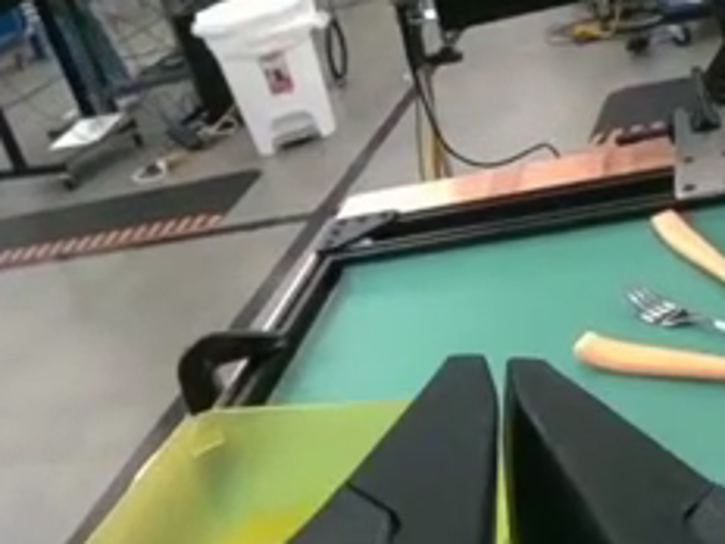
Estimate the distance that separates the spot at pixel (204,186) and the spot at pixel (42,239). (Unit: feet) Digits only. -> 2.4
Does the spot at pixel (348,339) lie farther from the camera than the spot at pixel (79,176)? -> no
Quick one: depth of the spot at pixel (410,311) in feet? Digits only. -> 2.4
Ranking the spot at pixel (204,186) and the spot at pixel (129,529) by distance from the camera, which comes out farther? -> spot at pixel (204,186)
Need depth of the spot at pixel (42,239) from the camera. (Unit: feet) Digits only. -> 14.1
